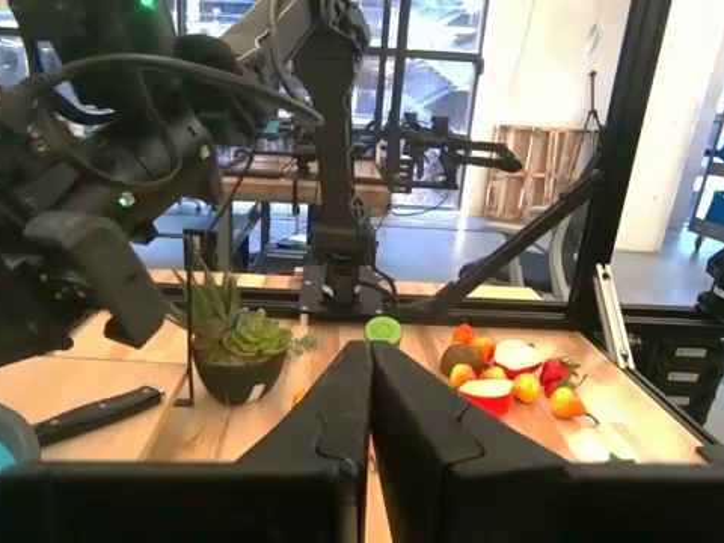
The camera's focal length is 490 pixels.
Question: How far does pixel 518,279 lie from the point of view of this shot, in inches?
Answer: 84.0 in.

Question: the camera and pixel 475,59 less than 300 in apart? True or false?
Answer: True.

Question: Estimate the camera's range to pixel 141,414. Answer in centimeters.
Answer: 40.3 cm.

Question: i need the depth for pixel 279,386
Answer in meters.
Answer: 0.547 m.

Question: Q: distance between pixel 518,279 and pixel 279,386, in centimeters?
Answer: 176.0 cm.

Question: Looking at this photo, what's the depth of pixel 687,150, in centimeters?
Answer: 380.9 cm.

